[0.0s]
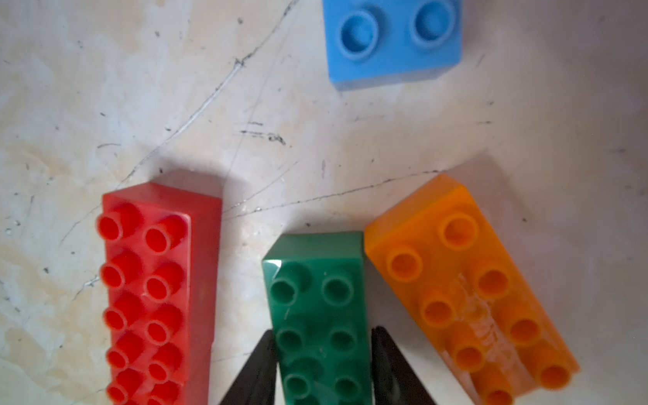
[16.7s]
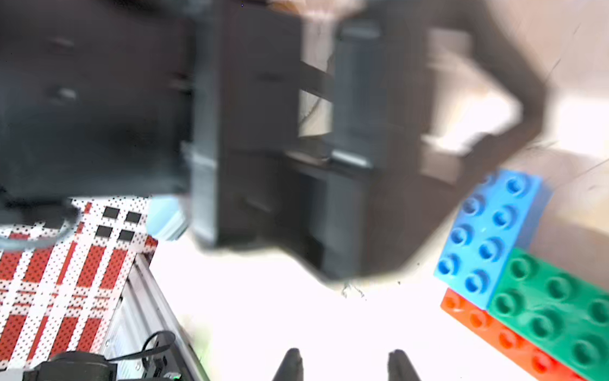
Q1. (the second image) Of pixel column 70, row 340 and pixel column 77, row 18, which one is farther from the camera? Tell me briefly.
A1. That would be pixel column 70, row 340.

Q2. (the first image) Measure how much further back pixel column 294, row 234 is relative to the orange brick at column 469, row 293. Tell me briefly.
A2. Pixel column 294, row 234 is 0.9 inches farther back.

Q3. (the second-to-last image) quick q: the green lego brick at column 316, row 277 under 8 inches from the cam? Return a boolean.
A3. true

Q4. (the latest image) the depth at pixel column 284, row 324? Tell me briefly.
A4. Depth: 13.1 inches.

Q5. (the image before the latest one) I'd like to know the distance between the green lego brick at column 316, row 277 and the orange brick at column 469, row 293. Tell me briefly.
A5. ~1.8 inches

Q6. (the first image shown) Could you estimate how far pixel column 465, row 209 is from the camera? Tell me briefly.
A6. 2.9 inches from the camera.

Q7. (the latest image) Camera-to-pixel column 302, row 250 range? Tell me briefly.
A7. It's roughly 3.3 inches from the lens.

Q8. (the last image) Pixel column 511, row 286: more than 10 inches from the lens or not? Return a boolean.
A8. false

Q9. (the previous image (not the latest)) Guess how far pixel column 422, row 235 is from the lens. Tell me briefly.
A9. Approximately 3.0 inches.

